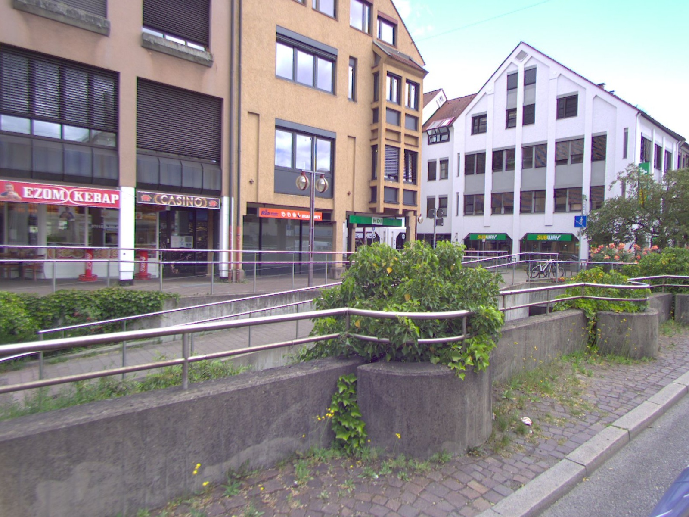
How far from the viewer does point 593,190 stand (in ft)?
95.4

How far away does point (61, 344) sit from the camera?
32.7ft

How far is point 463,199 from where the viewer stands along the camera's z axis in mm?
36290

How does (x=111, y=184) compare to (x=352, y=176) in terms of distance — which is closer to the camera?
(x=111, y=184)

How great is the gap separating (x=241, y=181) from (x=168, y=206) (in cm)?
321

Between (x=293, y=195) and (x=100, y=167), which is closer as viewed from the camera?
(x=100, y=167)

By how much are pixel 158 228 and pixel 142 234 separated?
2.33 metres

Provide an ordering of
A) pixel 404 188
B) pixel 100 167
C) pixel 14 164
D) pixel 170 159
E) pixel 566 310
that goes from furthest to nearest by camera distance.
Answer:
pixel 404 188, pixel 170 159, pixel 100 167, pixel 14 164, pixel 566 310

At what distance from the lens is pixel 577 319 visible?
5677 mm

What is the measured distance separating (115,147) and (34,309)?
5.52 meters

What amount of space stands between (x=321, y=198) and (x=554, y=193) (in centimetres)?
2071

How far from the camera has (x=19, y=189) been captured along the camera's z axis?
11.9m

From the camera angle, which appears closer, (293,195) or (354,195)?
(293,195)

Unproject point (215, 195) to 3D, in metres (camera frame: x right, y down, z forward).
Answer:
(-4.79, -2.26, 16.06)

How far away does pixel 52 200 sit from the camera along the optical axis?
12.3 meters

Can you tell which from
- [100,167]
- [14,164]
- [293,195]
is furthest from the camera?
[293,195]

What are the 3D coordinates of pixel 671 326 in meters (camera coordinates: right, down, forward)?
(5.92, 1.19, 7.55)

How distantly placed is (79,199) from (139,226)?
19.8 ft

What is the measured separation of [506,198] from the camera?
33.6 metres

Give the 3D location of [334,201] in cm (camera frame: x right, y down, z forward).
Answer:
(-44, -242, 1875)

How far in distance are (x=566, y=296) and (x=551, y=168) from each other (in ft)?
95.1

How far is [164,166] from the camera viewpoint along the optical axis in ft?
46.6

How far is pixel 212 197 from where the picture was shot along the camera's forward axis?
16.6 meters
